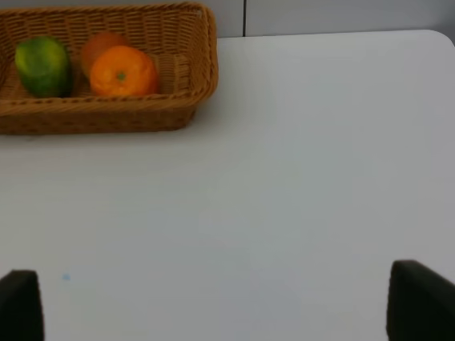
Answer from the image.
[request] At what distance from the camera does the light basket at (x=87, y=116) appear, in cm?
[reply] About 51 cm.
[request] how much to nudge the hand left or right for the light basket at (x=87, y=116)
In cm, please.
[reply] 12 cm to the left.
